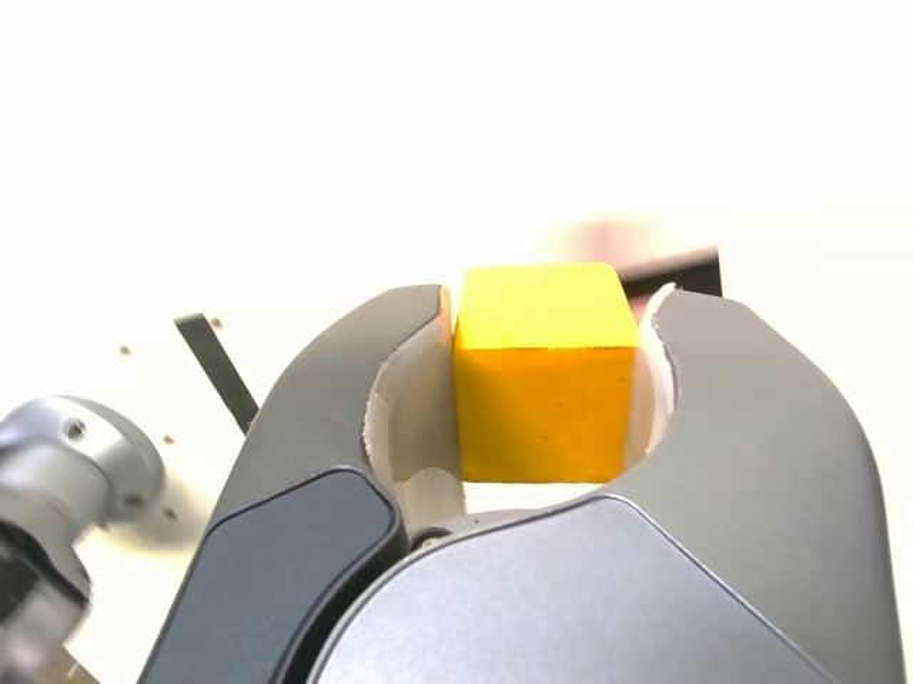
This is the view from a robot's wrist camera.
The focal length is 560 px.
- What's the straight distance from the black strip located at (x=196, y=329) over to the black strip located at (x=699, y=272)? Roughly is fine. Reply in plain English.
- About 27 cm, straight-line.
